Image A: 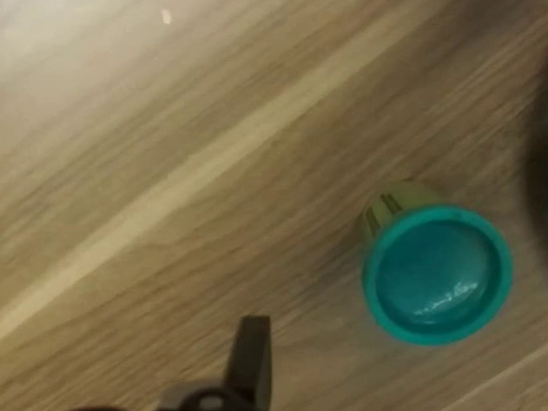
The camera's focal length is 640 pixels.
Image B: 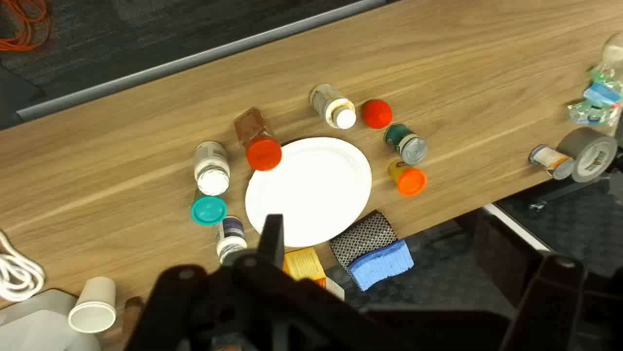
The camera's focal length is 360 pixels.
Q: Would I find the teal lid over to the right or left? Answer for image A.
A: right
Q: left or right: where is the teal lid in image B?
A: left
